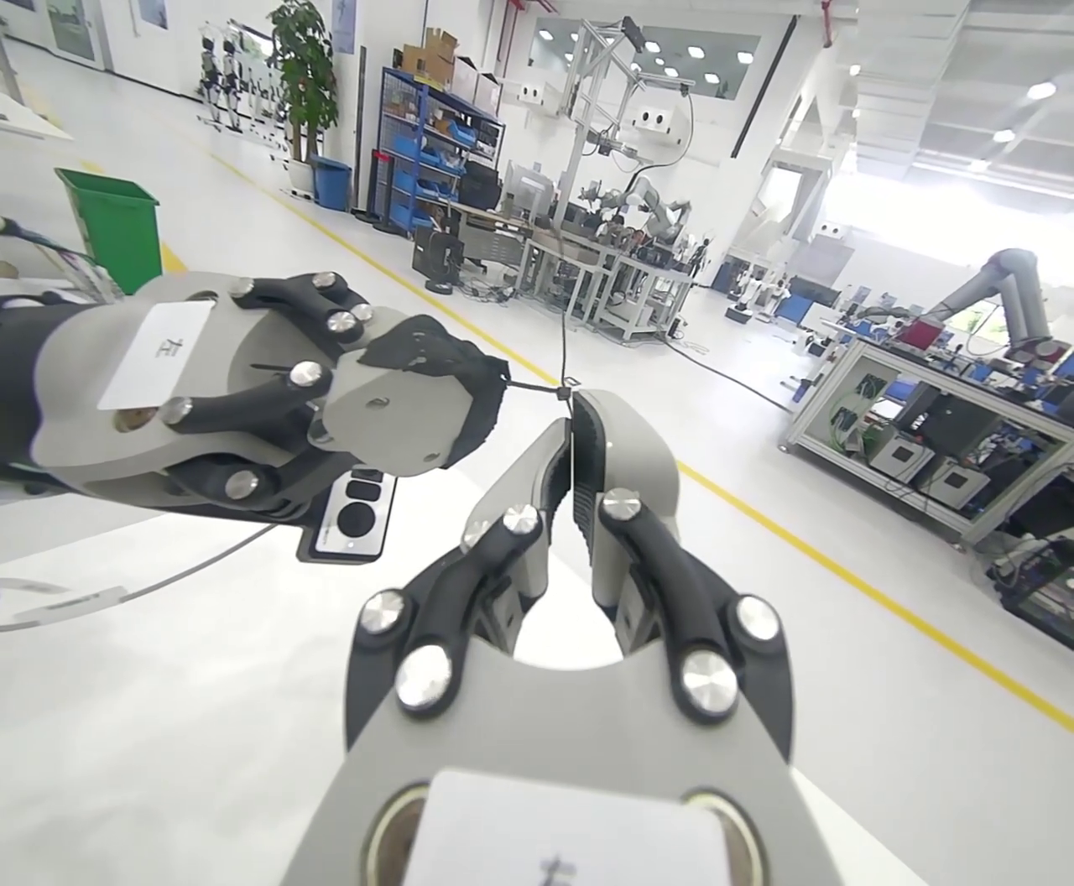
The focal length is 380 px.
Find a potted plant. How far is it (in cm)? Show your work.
Pixel: (299, 38)
Edge pixels: (284, 98), (336, 91)
Apparent span = √((336 - 284)² + (98 - 91)²) = 52 px
True span ≈ 51.1 cm
Depth = focal length · true span / apparent span = 380 · 51.1 / 52 = 373.4 cm
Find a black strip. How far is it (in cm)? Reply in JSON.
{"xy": [792, 26], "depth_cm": 449.1}
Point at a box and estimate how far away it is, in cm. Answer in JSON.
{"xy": [487, 96], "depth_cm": 430.1}
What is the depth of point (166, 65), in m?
4.279
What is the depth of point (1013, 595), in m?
2.002
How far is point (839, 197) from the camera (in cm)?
511.2
